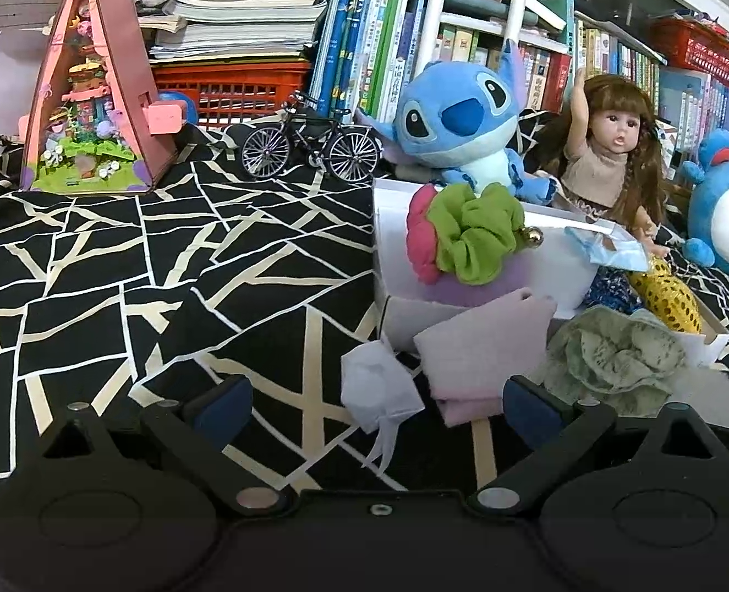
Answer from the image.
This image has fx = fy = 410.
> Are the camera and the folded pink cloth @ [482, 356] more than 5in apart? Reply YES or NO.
YES
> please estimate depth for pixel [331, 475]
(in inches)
roughly 6.3in
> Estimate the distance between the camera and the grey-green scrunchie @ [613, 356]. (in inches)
roughly 7.7in
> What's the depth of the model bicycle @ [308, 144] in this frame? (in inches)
roughly 18.3in
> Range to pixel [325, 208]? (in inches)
roughly 15.8in
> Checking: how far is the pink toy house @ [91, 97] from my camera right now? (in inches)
roughly 12.8in
